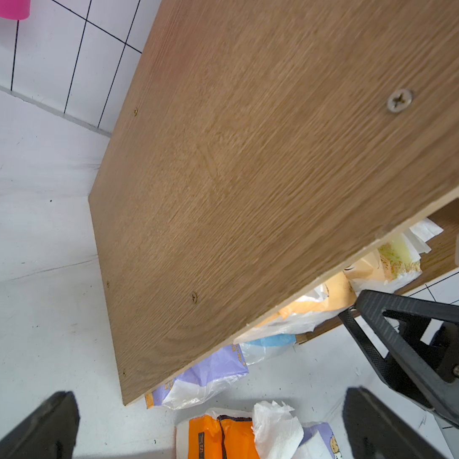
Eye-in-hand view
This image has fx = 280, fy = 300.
Operator: Suppose a grasp at the current spot misses the white tissue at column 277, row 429. Seen from the camera, which side of the empty grasp is the white tissue on, left or right?
Robot: Right.
Operator: If the gripper sweeps from the far right of the camera view to the far left, does it pass the white tissue before or after passing its current position?
Robot: Before.
